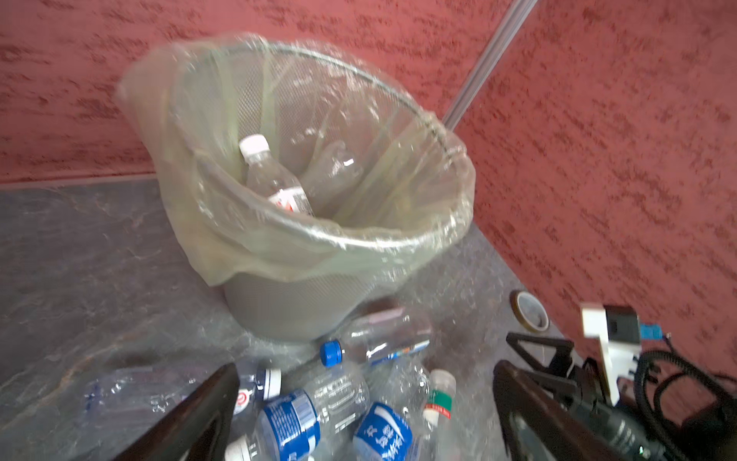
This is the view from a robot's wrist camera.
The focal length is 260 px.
Camera distance of the spot at (204, 308)? approx. 36.7 cm
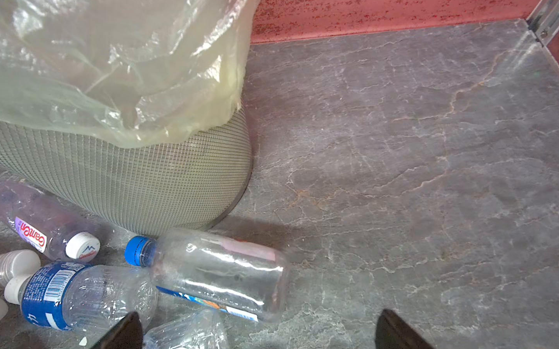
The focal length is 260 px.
Camera distance of the spot at (106, 200)? approx. 21.2 cm
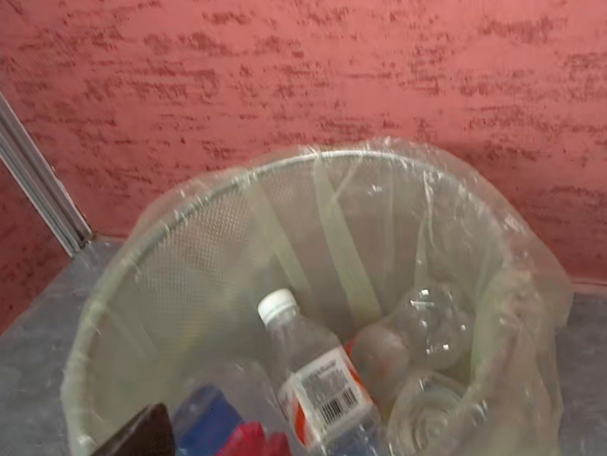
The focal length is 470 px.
Camera distance of the spot at (330, 48)? approx. 48.8 cm
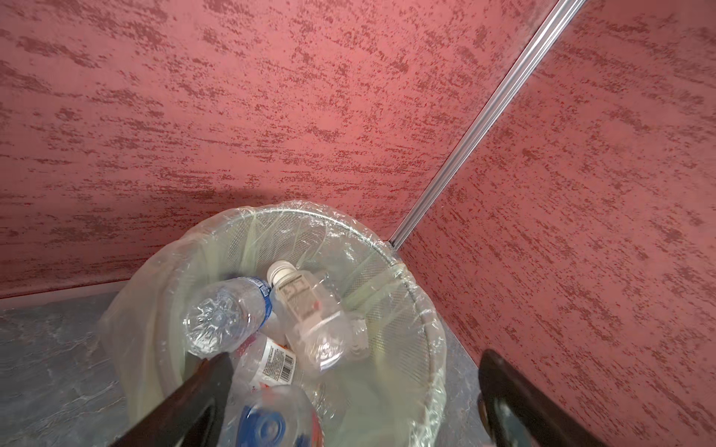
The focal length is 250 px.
Camera distance of the spot at (574, 111)? approx. 54.5 cm
